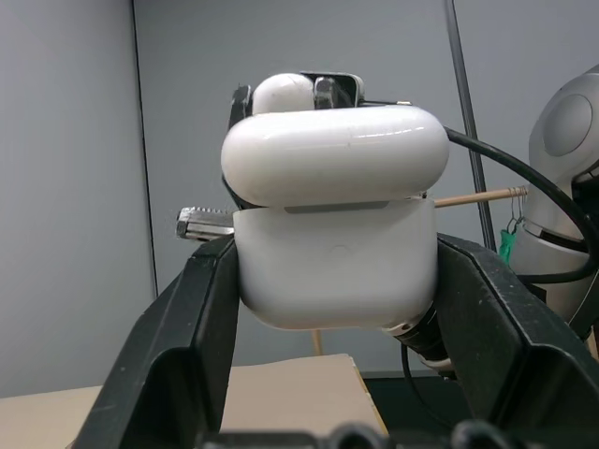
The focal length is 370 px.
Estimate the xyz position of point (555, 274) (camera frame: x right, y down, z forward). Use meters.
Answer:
(0.173, 0.033, 0.246)

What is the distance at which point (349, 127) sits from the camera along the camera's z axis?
0.077 m

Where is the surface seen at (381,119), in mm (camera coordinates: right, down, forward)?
(17, -22, 77)

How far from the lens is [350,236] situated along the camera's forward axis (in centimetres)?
9.0

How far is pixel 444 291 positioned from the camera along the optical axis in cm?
8.6

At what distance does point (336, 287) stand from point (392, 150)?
0.110ft

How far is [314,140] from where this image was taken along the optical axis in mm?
77

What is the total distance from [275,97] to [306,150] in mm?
40

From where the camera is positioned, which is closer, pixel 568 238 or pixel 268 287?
pixel 268 287

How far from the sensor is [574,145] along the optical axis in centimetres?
22.9

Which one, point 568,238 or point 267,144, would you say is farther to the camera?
point 568,238

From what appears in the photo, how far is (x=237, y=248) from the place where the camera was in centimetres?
9.0

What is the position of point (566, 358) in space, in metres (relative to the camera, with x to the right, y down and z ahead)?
(0.042, 0.021, 0.058)

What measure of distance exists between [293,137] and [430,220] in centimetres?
3.8

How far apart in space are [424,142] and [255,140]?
3.5 centimetres

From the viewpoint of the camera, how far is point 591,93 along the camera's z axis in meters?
0.226

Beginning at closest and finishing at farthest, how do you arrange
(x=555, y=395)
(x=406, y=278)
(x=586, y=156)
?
(x=555, y=395) → (x=406, y=278) → (x=586, y=156)

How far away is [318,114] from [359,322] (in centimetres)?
4.8

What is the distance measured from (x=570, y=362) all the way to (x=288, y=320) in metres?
0.054

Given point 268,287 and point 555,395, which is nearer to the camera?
point 555,395

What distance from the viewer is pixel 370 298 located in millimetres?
85

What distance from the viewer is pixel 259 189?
80 millimetres

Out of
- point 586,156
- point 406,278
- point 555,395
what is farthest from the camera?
point 586,156
